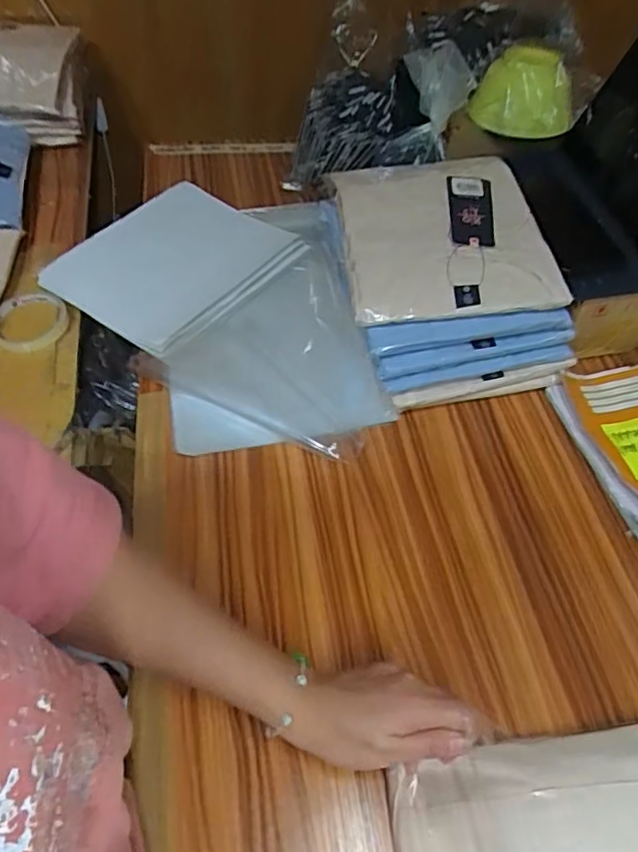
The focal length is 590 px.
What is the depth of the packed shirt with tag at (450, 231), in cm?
64.7
